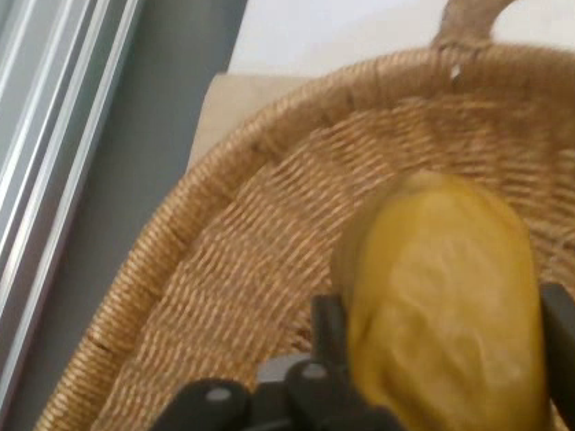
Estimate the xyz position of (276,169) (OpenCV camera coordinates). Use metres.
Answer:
(-0.004, -0.019, 0.338)

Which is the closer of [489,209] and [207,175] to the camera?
[489,209]

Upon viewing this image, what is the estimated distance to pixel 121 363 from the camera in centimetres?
33.2

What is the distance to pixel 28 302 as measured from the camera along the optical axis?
1.814 ft

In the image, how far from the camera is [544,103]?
30.6cm

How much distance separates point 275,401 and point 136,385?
0.213m

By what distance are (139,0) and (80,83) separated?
0.256ft

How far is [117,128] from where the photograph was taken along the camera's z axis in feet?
1.964

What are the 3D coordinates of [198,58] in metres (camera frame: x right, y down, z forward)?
(-0.066, -0.117, 0.616)

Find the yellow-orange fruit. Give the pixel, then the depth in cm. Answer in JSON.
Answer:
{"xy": [449, 320], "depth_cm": 16.2}

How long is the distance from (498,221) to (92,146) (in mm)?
431

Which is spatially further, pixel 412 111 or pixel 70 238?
pixel 70 238

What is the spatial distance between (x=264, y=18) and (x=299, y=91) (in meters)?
0.140

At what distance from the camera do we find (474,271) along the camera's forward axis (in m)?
0.168

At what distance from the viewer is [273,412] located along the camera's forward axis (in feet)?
0.442

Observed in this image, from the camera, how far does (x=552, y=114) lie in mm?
311

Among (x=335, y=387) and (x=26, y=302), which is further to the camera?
(x=26, y=302)

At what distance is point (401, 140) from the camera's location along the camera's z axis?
0.343 m
